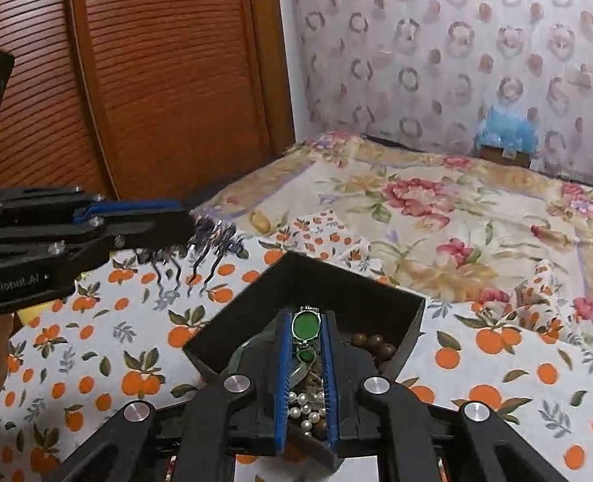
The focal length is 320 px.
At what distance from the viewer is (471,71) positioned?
58.96 inches

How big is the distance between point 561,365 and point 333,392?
0.253 m

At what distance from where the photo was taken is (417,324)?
0.702 feet

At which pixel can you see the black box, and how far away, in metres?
(250,308), 0.263 metres

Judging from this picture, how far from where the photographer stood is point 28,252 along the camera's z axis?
8.4 cm

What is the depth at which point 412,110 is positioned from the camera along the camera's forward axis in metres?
1.842

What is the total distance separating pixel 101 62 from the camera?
690 mm

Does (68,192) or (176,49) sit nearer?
(68,192)

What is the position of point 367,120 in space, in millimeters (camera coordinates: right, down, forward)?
(479, -819, 2058)

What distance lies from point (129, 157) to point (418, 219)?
89.2 cm

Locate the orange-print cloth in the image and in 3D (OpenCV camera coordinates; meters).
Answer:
(544,392), at (0.197, 0.121, 0.180)

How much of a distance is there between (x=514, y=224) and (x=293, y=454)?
93.6 cm

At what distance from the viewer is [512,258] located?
70.0cm

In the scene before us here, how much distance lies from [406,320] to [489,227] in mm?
781

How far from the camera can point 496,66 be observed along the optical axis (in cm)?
139.4

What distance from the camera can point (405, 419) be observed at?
0.212 ft

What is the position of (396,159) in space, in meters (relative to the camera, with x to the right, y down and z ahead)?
(0.413, -0.338, 1.275)

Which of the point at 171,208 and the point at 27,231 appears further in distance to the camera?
the point at 171,208
